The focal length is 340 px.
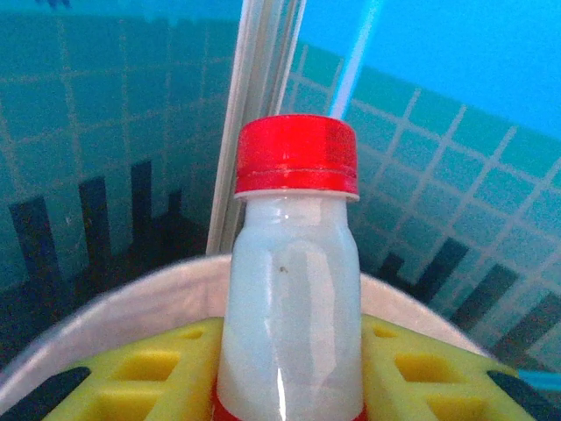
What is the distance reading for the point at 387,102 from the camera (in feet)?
0.952

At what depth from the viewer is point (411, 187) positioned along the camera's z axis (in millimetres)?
306

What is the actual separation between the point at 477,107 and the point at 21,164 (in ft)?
1.026

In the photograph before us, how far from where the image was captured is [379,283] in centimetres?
23.3

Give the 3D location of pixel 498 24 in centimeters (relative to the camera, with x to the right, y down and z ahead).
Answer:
(14.8, -12.6, 23.0)

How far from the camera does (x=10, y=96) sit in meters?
0.183

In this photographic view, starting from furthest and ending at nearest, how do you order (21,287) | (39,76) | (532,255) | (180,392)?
(532,255) → (21,287) → (39,76) → (180,392)

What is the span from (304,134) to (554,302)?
30.9 cm

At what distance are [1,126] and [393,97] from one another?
0.893 feet

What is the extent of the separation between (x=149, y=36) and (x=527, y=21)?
0.252 metres

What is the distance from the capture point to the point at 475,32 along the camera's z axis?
9.36 inches

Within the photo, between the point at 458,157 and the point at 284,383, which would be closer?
the point at 284,383

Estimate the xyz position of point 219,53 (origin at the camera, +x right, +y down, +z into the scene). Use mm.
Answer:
(-53, -135, 293)

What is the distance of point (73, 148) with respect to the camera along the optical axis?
225 millimetres

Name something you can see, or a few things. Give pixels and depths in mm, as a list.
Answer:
- grid wall (456, 159): 276 mm
- bottle (289, 289): 69 mm

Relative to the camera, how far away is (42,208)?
22.7 centimetres

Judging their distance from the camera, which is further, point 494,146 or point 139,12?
point 494,146

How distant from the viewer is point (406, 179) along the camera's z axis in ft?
1.003
